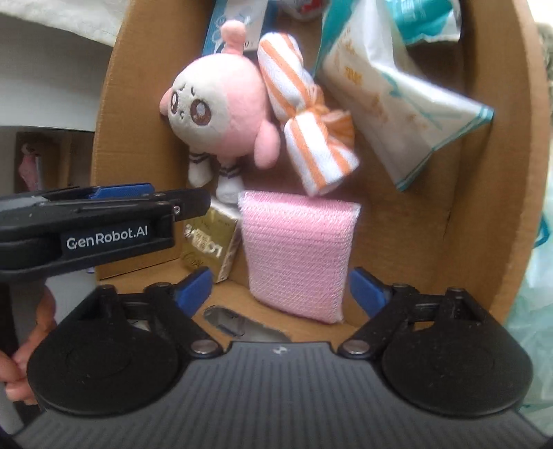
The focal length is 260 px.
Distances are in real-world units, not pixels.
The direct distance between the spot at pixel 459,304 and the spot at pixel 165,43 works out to 11.8 in.
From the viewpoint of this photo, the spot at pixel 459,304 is 3.3 in away.
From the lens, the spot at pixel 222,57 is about 6.7 in away.
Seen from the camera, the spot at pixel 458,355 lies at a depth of 2.0 in.
